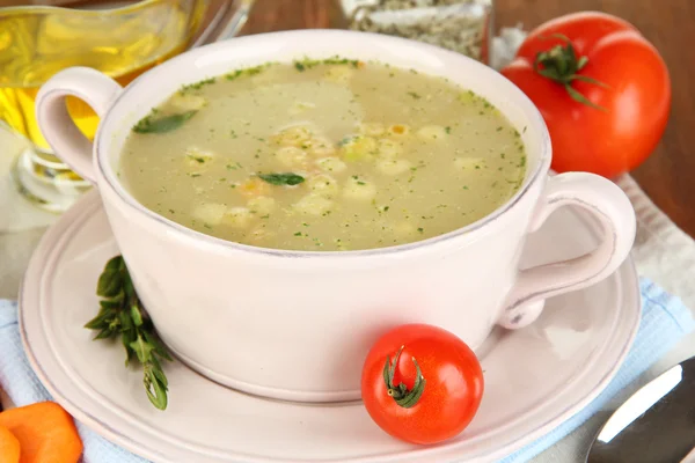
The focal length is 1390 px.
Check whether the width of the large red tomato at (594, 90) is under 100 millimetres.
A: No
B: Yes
B
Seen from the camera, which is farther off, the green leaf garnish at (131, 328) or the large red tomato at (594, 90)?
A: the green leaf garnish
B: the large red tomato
B
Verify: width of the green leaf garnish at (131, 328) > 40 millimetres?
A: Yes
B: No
B
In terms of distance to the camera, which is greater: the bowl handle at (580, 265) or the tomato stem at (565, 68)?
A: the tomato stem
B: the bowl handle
A
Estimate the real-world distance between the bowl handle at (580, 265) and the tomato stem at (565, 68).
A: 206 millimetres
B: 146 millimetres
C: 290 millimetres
B
